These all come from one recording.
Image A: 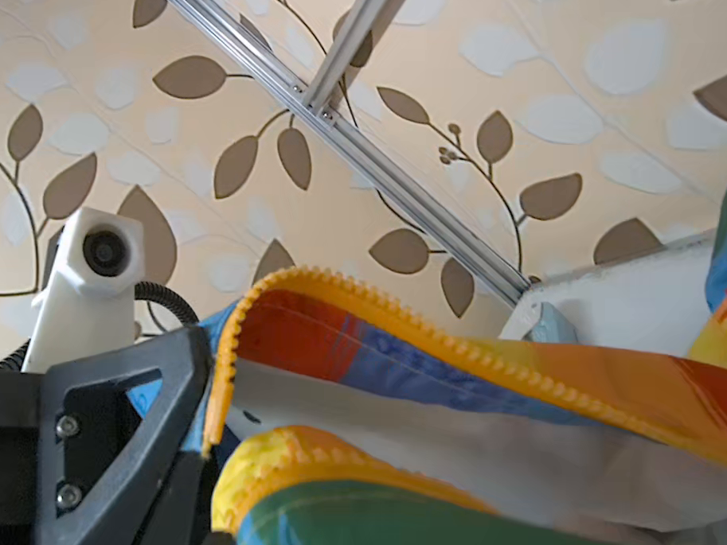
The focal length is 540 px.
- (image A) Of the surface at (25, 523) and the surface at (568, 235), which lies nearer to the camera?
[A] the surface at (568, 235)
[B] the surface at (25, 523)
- B
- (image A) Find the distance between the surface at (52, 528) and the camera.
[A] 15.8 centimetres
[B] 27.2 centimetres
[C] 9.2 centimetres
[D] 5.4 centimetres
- A
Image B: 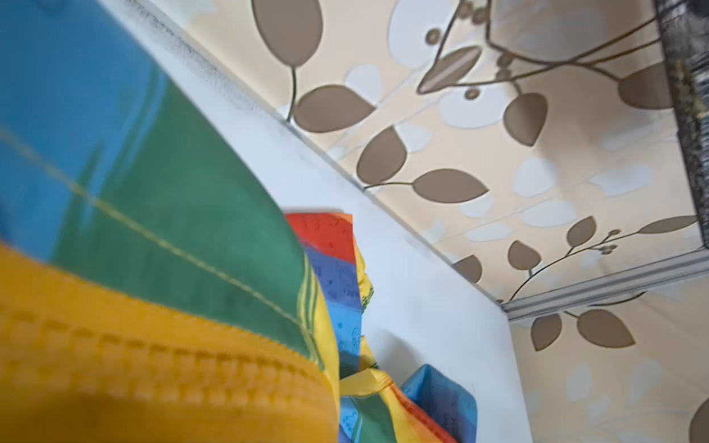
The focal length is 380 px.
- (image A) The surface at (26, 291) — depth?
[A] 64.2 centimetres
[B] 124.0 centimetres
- A
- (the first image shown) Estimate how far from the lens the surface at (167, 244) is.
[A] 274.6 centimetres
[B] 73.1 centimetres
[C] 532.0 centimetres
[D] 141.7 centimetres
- B
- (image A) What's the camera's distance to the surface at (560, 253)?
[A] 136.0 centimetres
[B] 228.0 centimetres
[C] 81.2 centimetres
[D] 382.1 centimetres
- C
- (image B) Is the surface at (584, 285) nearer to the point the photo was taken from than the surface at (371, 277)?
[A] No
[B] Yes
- A
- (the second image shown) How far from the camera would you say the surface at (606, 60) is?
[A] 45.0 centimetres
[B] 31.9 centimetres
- A
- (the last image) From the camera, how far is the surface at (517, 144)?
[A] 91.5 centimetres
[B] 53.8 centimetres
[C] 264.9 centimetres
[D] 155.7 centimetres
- B
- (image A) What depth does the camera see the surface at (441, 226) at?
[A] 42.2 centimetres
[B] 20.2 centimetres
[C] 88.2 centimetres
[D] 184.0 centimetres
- C
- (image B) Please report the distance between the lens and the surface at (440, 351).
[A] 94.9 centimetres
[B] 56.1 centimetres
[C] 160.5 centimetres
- B
